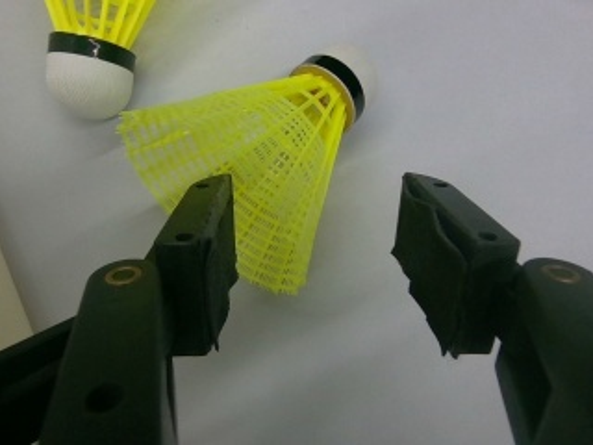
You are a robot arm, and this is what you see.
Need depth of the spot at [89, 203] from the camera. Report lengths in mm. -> ~142 mm
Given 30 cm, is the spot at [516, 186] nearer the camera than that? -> yes
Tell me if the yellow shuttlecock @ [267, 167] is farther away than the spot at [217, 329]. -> yes
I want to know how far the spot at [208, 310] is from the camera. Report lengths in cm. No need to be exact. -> ~8 cm
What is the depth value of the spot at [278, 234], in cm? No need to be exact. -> ~12 cm
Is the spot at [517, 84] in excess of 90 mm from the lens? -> yes
